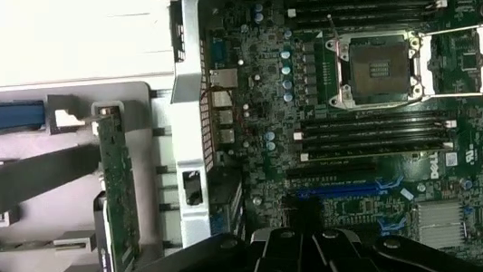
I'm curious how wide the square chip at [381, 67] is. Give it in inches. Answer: around 2.3 inches
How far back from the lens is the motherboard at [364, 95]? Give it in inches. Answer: around 13.8 inches
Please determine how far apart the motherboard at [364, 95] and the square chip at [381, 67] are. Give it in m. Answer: around 0.032 meters
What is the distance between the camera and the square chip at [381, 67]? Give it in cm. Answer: around 35.1 centimeters
